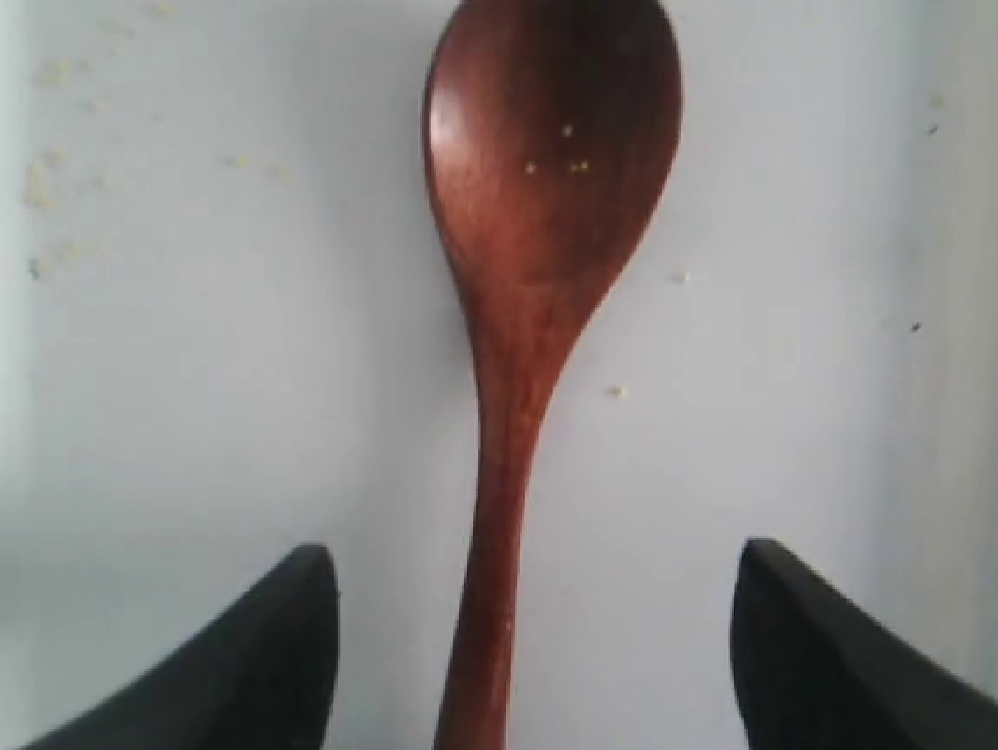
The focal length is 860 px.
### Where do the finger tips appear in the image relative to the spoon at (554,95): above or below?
Below.

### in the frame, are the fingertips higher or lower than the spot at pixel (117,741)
Higher.

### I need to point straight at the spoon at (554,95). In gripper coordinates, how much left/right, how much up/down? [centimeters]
0.3cm to the right and 6.6cm up.

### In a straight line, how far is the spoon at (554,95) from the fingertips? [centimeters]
8.4cm.

